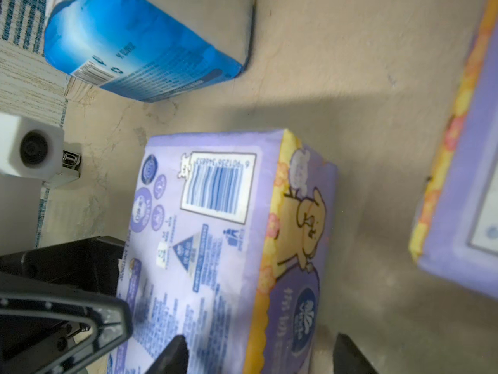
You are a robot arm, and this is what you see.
- Hand cam up/down from the tool axis for the blue-white pack at (149, 35): up
- required lateral move for the blue-white pack at (149, 35): left
- the blue-white pack at (149, 35) axial distance ahead of gripper (centimetres): 10.3
